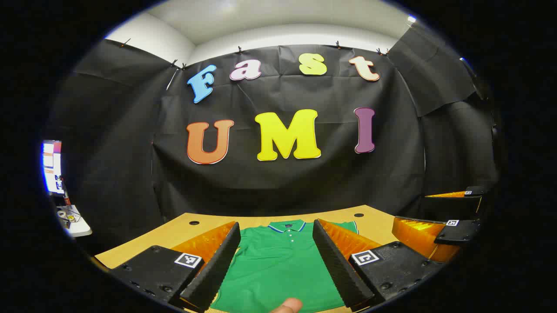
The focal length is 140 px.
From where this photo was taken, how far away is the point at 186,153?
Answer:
Somewhere near 69.9 cm.
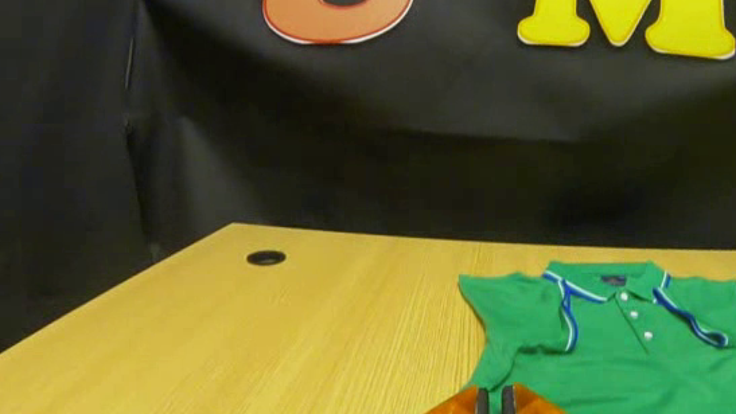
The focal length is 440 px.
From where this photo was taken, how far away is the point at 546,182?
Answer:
Somewhere near 61.7 cm.
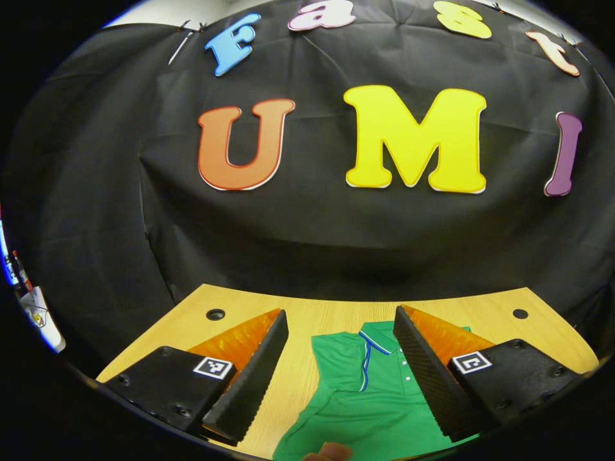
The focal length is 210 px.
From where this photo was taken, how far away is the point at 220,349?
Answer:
Somewhere near 8.0 cm.
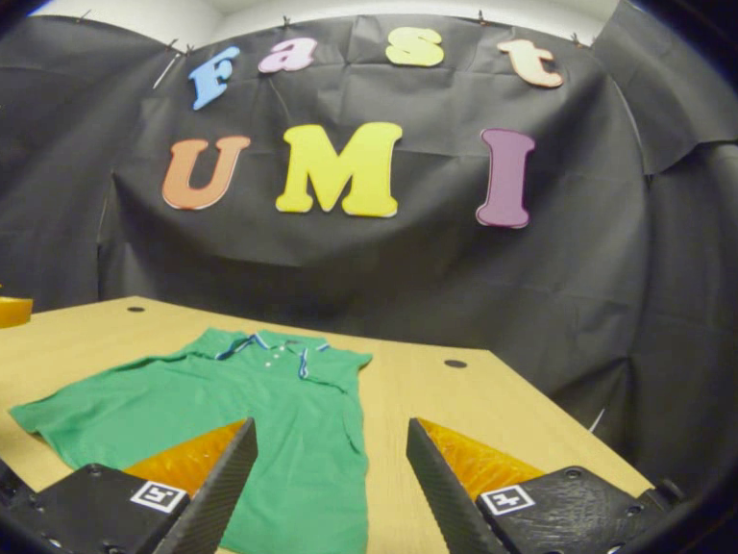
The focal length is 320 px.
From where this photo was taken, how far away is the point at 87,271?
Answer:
Somewhere near 75.9 cm.
